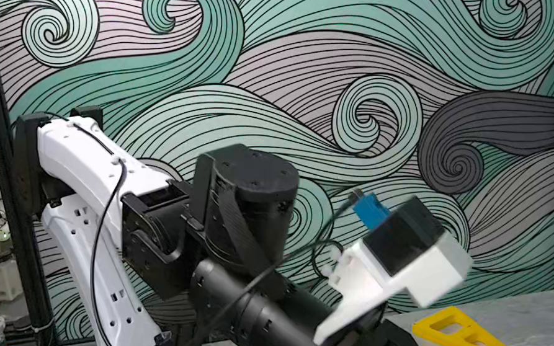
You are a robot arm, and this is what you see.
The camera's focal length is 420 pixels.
Question: Checking: how far is point (52, 98) from my camera right now?
Answer: 68.1 cm

Question: Please verify whether the lens is less than 10 cm from point (355, 292). Reply YES or NO.
Answer: NO

Question: For this image, determine the depth of point (345, 123).
Answer: 79.1 cm

Question: Depth of point (128, 171) from the viewer?
Answer: 36.2 cm

